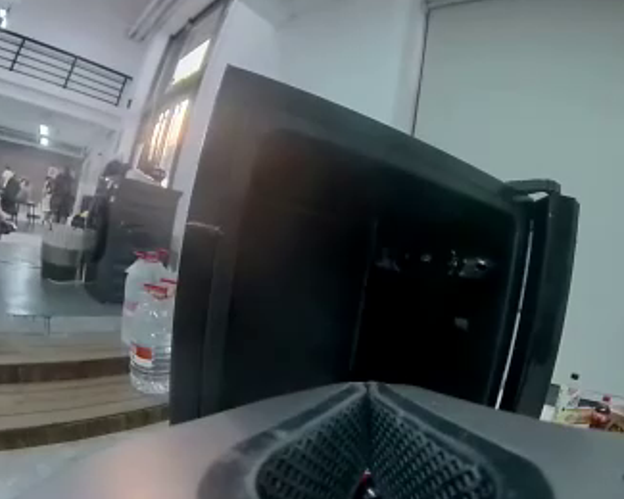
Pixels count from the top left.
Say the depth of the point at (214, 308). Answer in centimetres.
20.7

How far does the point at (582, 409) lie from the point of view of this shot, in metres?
0.832

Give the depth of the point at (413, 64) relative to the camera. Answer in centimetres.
159.7

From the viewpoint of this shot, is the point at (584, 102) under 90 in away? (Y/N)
Y

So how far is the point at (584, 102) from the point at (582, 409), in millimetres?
1522

